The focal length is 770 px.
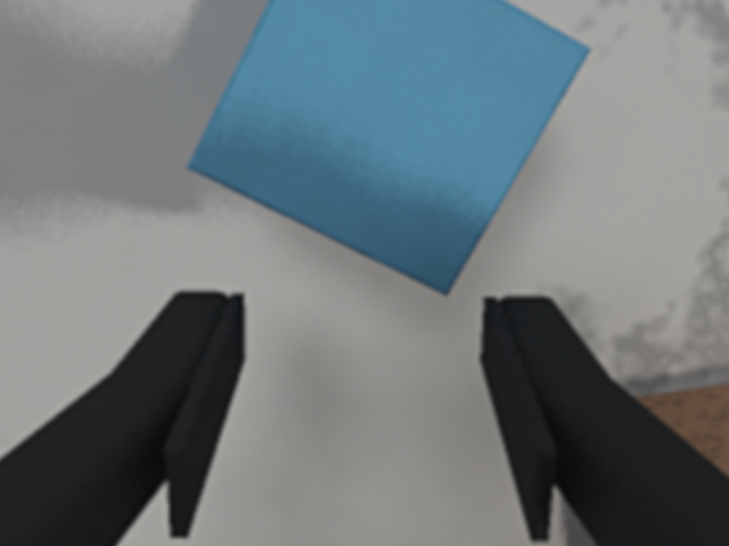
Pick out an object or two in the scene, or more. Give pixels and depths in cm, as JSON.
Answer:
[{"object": "block", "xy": [386, 100], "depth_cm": 10.8}]

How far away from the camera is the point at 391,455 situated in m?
0.191

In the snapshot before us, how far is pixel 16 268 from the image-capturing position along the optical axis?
0.172 meters

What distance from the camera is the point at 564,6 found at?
0.508ft

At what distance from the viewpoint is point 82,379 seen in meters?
0.182

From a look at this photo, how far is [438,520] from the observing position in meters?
0.198
